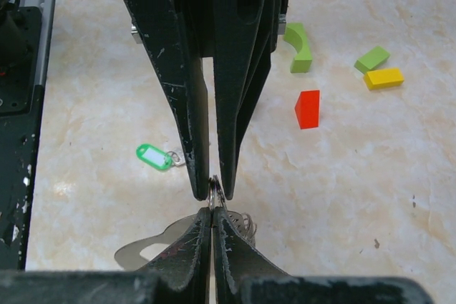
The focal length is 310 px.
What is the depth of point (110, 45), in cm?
46.0
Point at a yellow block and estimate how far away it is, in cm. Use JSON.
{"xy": [384, 77], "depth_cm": 43.8}
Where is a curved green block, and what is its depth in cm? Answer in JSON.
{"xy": [299, 47], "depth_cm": 45.6}
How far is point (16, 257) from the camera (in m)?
0.323
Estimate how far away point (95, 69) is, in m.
0.439
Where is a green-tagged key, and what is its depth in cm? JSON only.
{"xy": [154, 156], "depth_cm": 38.0}
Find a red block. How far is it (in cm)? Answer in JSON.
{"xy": [307, 109], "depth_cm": 40.0}
